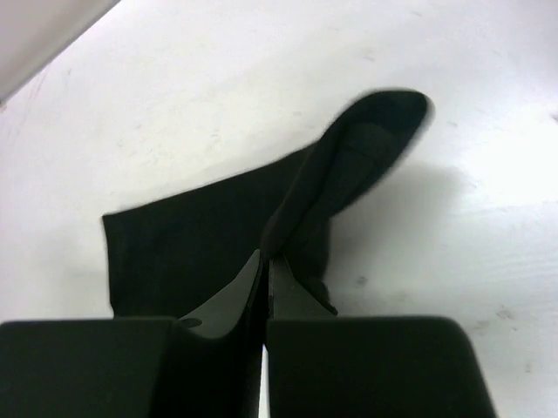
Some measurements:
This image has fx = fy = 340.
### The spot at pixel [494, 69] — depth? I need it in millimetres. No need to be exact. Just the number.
231

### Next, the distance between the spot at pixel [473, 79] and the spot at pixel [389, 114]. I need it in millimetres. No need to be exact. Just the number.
74

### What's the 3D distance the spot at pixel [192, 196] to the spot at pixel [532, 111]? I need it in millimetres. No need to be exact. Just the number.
303

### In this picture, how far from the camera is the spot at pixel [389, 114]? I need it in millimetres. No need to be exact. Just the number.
220

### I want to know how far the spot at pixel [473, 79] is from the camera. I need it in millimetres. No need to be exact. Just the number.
237

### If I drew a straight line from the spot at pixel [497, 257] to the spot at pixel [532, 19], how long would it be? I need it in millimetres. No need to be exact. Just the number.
157

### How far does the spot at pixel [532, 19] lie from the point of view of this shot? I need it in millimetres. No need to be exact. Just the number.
221

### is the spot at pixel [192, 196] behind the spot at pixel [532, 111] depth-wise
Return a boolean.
true

